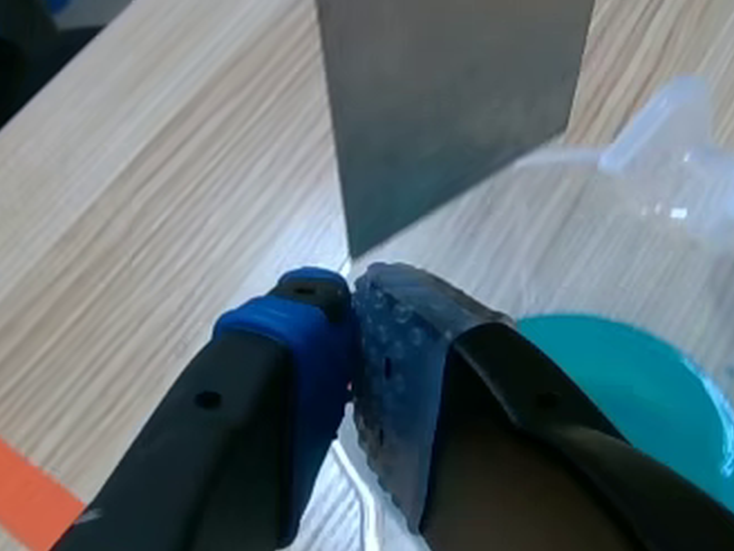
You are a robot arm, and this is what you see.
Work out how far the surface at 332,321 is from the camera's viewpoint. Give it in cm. 11.4 centimeters.
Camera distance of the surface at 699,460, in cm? I'd say 20.8 centimeters.
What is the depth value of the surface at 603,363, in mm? Roughly 224 millimeters.
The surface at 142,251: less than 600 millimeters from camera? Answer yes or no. yes
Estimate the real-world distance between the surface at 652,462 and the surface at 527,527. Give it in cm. Somewhere around 1.4 centimeters.
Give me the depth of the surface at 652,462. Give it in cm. That's 8.1 centimeters.
